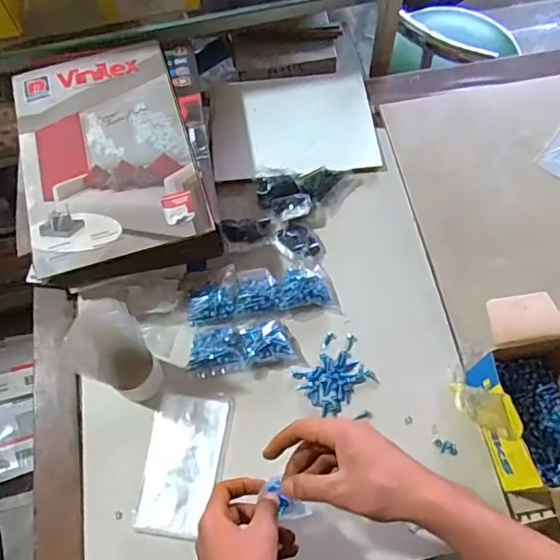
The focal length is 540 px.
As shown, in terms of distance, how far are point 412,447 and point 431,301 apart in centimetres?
19.2

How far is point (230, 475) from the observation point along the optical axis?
0.625 metres

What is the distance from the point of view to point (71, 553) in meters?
0.596

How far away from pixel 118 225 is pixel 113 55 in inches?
11.97

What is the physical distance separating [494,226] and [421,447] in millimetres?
327

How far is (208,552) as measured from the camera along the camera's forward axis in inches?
18.22

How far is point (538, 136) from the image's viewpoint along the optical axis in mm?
840

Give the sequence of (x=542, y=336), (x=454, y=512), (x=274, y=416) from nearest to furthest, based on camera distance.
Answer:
(x=454, y=512) → (x=542, y=336) → (x=274, y=416)

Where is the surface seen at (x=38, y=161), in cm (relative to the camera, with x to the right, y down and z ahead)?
(-31.1, -15.2, 69.0)

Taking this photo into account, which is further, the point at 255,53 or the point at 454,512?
the point at 255,53

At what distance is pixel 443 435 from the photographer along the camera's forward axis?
638 mm

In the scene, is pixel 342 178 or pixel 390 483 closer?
pixel 390 483

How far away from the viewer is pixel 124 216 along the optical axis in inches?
25.44

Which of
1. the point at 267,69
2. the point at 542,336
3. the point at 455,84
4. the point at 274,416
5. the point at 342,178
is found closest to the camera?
the point at 542,336

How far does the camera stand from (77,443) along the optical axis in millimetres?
650

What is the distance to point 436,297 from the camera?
71.3 centimetres

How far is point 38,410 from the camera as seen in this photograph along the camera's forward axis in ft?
2.195

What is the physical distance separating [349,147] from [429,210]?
0.516 feet

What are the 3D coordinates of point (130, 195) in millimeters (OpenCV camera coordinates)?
(-184, -104, 657)

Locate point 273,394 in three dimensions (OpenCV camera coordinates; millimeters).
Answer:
(-8, 142, 663)

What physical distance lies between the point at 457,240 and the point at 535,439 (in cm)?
27.5

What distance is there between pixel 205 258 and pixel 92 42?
433 mm

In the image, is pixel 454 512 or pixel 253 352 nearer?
pixel 454 512
